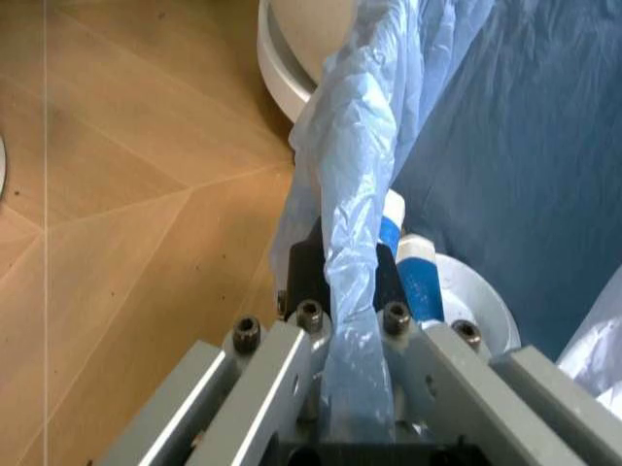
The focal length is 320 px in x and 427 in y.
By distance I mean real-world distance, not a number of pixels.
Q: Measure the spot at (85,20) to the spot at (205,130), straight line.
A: My estimate is 0.323 meters.
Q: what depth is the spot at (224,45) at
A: Roughly 0.650 meters from the viewpoint.
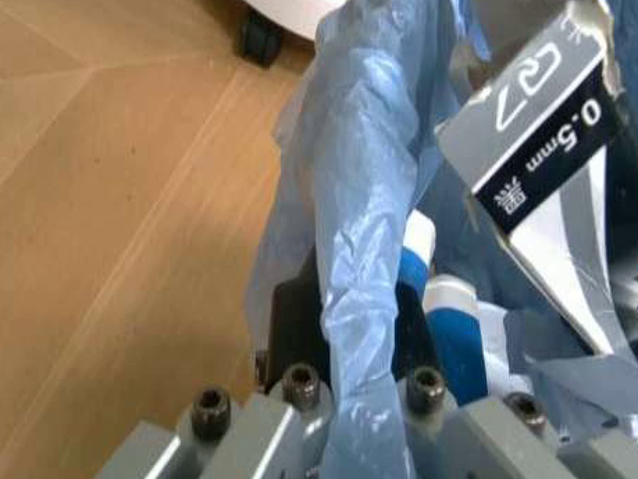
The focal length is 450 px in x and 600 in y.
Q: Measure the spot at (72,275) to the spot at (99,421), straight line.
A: My estimate is 0.116 meters.
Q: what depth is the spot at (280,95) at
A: Roughly 0.591 meters from the viewpoint.
